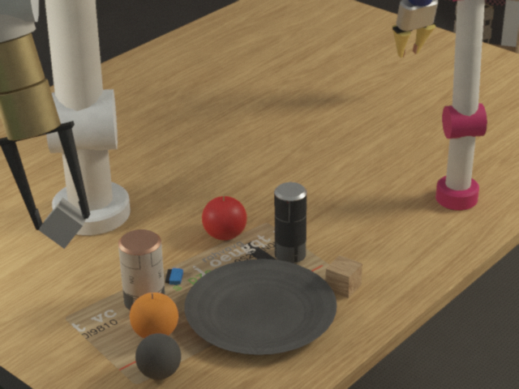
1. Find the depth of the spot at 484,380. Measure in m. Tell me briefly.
Maybe 2.94 m.
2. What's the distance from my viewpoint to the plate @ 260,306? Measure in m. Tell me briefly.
Maybe 1.80 m.
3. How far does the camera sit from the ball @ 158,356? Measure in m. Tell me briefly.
The depth is 1.63 m.
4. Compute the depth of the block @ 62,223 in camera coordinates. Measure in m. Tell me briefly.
It's about 1.48 m away.
